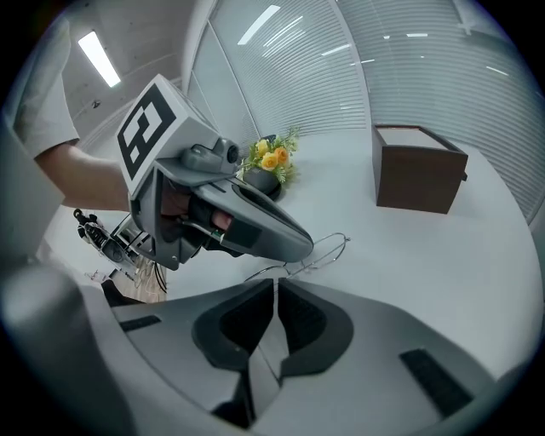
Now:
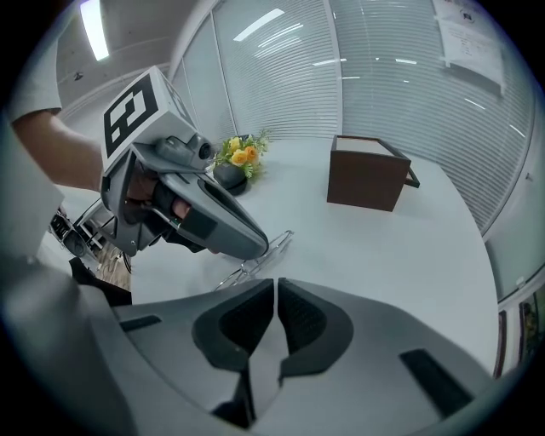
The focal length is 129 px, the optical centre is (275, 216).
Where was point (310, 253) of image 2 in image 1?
[366, 271]
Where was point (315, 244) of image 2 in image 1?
[370, 260]
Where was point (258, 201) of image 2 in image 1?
[297, 206]
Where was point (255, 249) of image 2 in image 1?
moved
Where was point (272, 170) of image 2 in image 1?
[304, 171]
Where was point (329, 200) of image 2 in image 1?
[378, 204]
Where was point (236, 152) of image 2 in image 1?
[265, 156]
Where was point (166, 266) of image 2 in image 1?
[204, 283]
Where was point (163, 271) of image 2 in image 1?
[201, 289]
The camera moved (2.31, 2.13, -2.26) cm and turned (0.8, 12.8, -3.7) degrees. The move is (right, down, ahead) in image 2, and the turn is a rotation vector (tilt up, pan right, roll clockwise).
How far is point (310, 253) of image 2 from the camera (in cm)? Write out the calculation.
In image 1: (366, 271)
Lens distortion: too large to triangulate
Estimated depth ≈ 16.4 cm
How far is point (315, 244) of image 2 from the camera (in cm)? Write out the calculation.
In image 1: (370, 260)
Lens distortion: too large to triangulate
Estimated depth ≈ 17.3 cm
